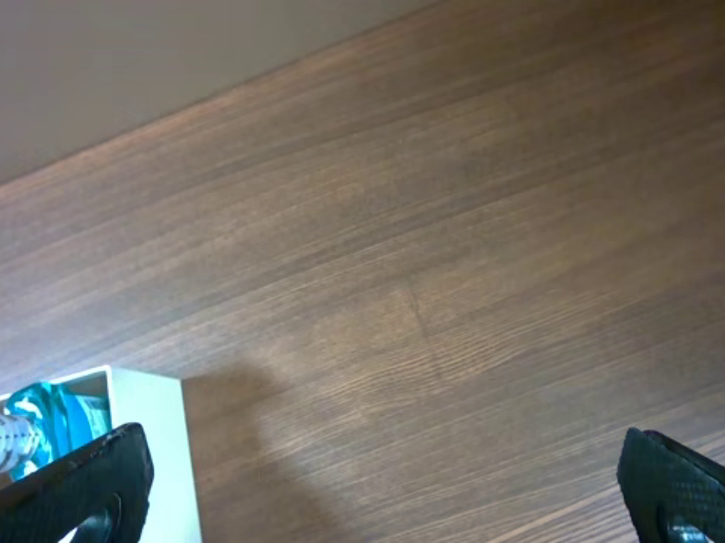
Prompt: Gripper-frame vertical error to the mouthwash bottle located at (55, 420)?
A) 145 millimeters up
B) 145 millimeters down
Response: B)

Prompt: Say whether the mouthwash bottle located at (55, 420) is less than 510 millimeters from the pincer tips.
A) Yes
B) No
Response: A)

